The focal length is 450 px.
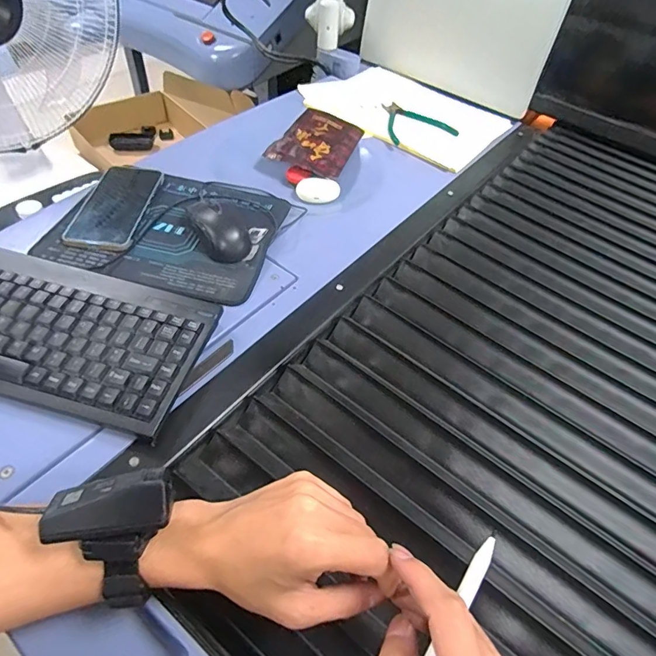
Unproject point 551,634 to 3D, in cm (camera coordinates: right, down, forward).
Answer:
(16.4, 22.6, 32.9)

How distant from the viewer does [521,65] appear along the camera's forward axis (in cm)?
77.8

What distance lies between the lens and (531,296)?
0.55 metres

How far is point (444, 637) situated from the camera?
219 mm

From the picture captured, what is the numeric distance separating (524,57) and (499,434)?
0.69 meters

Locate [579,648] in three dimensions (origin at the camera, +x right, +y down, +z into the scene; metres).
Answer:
(0.182, 0.232, 0.324)

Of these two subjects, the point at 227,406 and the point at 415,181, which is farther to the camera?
the point at 415,181

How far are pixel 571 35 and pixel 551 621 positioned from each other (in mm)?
1810

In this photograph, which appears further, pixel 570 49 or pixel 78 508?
pixel 570 49

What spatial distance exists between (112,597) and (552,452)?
37.6 cm

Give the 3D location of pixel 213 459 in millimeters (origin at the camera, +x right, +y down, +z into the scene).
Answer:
(-98, 112, 383)

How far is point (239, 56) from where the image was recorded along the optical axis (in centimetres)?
135.1

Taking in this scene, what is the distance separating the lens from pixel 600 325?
0.53 metres

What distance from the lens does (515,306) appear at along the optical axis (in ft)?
1.77

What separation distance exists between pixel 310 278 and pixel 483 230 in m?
0.27

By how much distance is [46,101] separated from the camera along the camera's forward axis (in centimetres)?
80.0

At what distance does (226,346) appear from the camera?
0.45 metres

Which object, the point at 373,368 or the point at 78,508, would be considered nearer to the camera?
the point at 78,508

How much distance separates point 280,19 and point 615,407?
138.6 centimetres

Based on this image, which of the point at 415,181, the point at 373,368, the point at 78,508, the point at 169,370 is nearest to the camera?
the point at 78,508

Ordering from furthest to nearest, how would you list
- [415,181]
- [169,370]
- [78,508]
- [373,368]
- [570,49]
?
[570,49] > [415,181] > [373,368] > [169,370] > [78,508]

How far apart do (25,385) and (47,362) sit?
0.02 meters

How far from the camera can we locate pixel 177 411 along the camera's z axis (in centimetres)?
39.9
